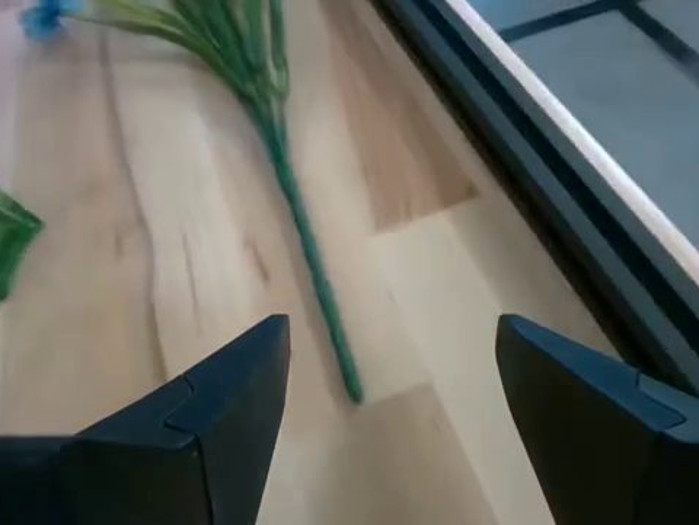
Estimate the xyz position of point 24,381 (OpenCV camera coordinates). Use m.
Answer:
(-0.111, 0.041, 0.162)

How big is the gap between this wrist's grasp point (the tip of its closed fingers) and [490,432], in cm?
4.8

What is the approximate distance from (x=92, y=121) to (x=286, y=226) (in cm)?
12.6

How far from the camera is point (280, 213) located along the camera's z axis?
7.30 inches

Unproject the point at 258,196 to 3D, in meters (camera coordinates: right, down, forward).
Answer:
(-0.037, -0.027, 0.192)

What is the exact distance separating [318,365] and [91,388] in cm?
7.7

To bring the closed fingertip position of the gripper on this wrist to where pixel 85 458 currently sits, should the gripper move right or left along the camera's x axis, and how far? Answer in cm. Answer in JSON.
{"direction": "left", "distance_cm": 3.4}

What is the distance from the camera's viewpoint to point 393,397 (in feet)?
0.47

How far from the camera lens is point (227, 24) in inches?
8.96

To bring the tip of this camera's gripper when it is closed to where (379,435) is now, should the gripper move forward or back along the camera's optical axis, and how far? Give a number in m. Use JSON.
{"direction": "forward", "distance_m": 0.028}

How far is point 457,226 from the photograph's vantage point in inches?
6.73

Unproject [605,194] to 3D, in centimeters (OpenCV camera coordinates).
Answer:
(8.3, -2.2, 15.1)

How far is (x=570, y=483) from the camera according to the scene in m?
0.08

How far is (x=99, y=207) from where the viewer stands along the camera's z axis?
20.0cm

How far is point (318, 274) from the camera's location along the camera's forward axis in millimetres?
166

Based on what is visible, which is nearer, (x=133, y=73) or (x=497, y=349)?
(x=497, y=349)

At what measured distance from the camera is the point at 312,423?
0.465ft

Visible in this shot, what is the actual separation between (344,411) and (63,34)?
0.926ft

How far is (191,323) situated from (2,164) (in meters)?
0.14

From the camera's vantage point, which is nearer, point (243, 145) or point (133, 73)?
point (243, 145)

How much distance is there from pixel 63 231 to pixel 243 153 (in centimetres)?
8.1

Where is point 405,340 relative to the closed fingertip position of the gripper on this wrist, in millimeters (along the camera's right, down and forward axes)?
(5, 7, 42)

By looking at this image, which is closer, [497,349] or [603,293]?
[497,349]

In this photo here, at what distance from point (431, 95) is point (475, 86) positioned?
0.02 metres

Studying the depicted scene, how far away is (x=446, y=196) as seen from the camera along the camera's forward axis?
179mm

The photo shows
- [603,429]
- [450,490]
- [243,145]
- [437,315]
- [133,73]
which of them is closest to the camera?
[603,429]

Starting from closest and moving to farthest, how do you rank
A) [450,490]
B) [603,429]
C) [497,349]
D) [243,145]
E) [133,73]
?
[603,429]
[497,349]
[450,490]
[243,145]
[133,73]
